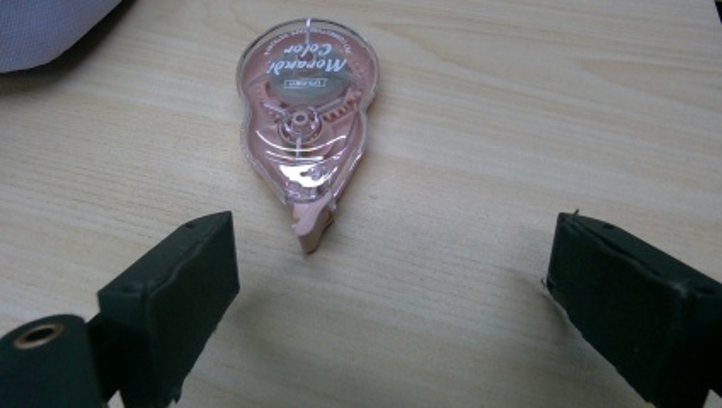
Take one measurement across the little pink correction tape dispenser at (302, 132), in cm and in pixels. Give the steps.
Actual size ≈ 3.9 cm
Endpoints: (246, 122), (363, 144)
Apparent size = √((363 − 246)² + (144 − 122)²) = 119 px
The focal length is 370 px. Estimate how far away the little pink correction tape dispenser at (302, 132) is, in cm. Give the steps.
Distance from the camera = focal length × actual size / apparent size = 370 × 3.9 / 119 = 12.1 cm
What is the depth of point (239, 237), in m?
0.114
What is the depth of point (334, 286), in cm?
10.5
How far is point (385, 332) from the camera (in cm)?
9.9
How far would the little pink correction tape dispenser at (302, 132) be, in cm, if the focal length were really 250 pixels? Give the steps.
Distance from the camera = focal length × actual size / apparent size = 250 × 3.9 / 119 = 8.2 cm
